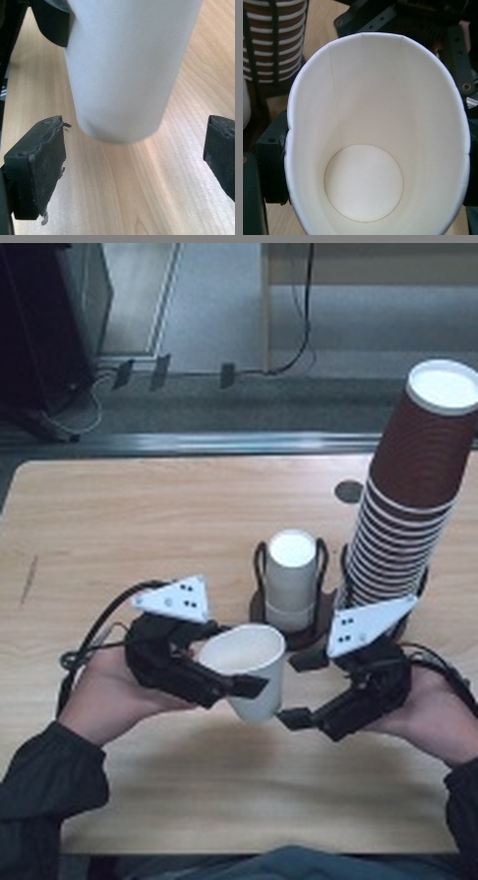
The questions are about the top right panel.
Prompt: Find the real distance, not the image one, between pixel column 392, row 56 and the cup at column 377, row 122. In cm, please. Tell me briefly.
Response: 4.1 centimeters or so.

Prompt: please estimate depth for the cup at column 377, row 122
In cm, please. Answer in a sentence.
Response: I'd say 12.0 centimeters.

Prompt: Length of the straight line joining pixel column 269, row 71 and pixel column 245, row 132? In cm, please. Tell me briefly.
Response: ~7.6 centimeters

Prompt: Find the depth of pixel column 269, row 71. In cm, please. Tell me briefly.
Response: 24.1 centimeters, roughly.

Prompt: Could you estimate how far pixel column 418, row 36 is from the camera? In cm, please. Answer in a sentence.
Response: It's about 16.1 centimeters away.

Prompt: Let me know the depth of pixel column 474, row 195. In cm, please. Tell me briefly.
Response: Depth: 7.8 centimeters.

Prompt: quick q: pixel column 392, row 56 farther from cam than pixel column 245, row 132?
Response: Nope

